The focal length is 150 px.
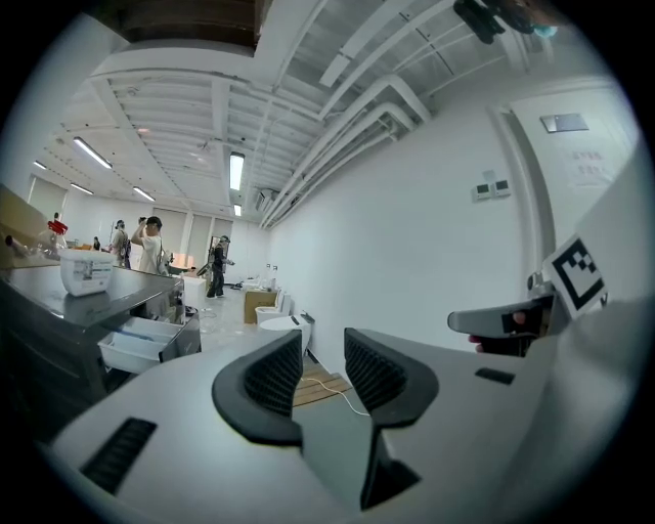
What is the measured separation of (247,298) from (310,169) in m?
2.397

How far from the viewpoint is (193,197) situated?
12.034 feet

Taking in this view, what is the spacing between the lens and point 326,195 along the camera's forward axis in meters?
2.195

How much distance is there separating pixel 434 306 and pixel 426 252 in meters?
0.341

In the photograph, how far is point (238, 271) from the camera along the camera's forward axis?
14.143ft

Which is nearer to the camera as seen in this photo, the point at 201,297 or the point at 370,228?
the point at 370,228

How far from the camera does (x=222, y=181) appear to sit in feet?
8.848

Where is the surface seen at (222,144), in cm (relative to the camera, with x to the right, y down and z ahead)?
(-134.9, -147.3, 154.0)

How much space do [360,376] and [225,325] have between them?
2.940m

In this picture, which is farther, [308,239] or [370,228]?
[308,239]

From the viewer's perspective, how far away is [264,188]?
10.527 feet

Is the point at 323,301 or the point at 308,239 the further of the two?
the point at 308,239

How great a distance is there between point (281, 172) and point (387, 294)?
103.70 inches

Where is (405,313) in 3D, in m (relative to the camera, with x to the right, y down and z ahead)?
(0.539, 0.383, 0.936)

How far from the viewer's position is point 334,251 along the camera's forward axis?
5.929 feet

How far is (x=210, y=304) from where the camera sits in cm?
294.9

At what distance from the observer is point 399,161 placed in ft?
3.732
